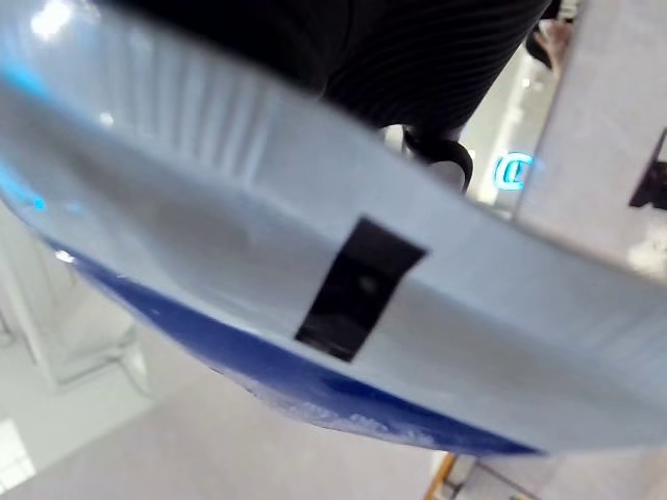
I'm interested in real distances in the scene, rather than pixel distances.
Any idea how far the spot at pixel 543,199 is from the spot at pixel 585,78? ~17.0 cm
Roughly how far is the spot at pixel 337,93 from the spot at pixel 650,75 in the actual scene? ~53.2 cm
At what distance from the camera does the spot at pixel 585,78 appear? ~42.0 cm
